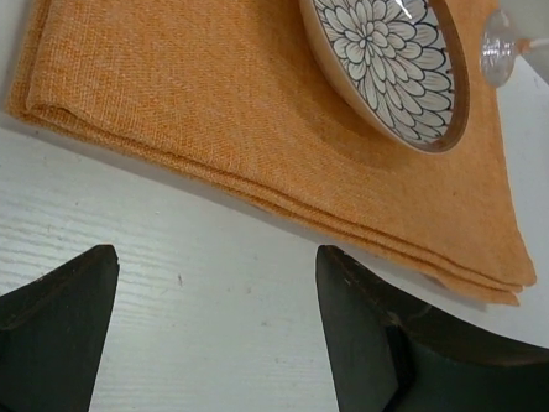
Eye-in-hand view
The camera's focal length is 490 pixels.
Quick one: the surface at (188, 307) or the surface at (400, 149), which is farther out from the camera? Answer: The surface at (400, 149) is farther.
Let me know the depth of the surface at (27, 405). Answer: I'd say 83 millimetres.
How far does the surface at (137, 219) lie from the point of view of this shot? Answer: The depth is 223 millimetres.
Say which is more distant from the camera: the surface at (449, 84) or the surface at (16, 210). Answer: I'd go with the surface at (449, 84).
